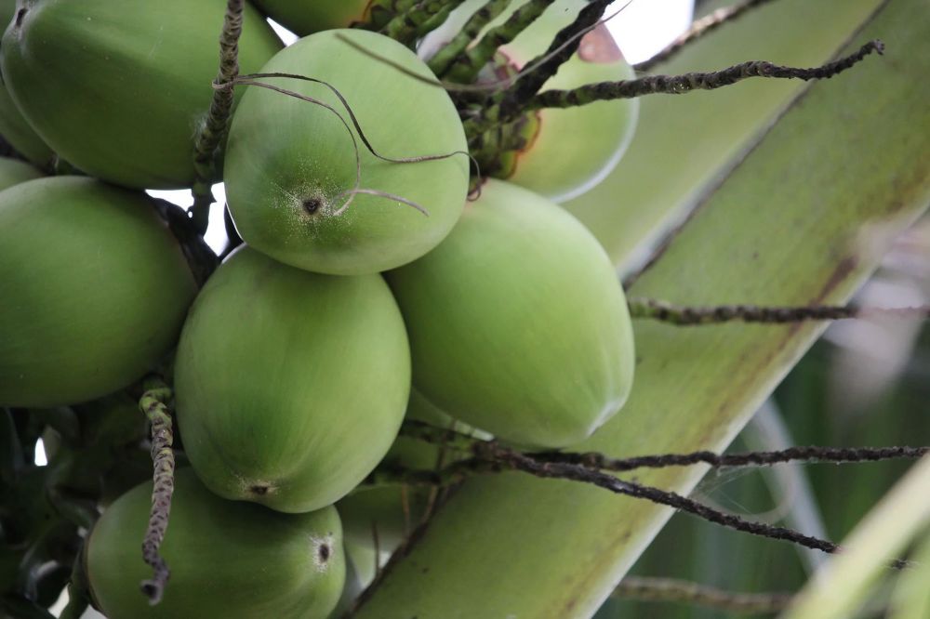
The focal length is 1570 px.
The depth of the green coconut @ <518, 322> is 1.26 meters.
The depth of the spot at <694, 267> is 1.48 meters.
The depth of the rough brown branch @ <694, 80> is 1.15 meters.
The depth of the spot at <22, 48> is 1.23 meters.
The depth of the spot at <304, 401> is 1.19 meters.
The depth of the spot at <81, 128> is 1.23 meters.
Measured in 3D, the distance from the rough brown branch @ <694, 80> to the green coconut @ <518, 322> is 0.24 meters.
